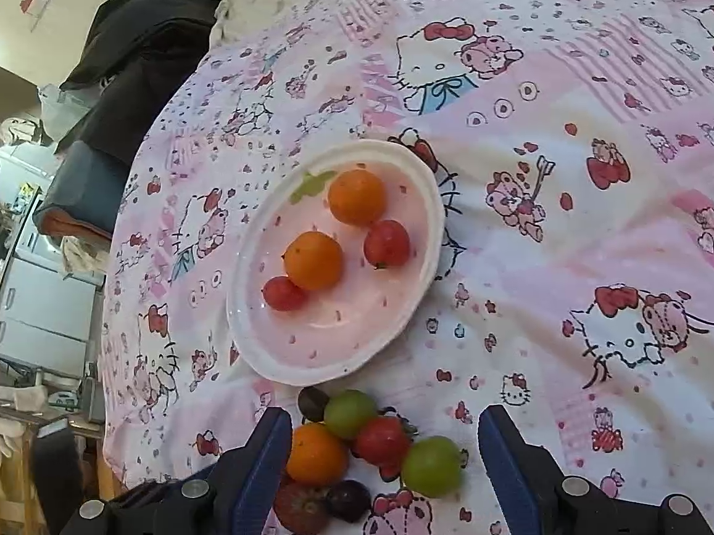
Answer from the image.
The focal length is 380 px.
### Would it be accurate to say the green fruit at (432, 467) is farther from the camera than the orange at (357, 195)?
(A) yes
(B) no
B

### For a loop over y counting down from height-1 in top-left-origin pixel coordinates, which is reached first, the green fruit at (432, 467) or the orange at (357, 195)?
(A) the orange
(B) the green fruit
B

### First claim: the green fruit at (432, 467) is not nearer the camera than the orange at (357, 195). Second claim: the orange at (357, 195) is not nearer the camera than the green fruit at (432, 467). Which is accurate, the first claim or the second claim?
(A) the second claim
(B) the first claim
A

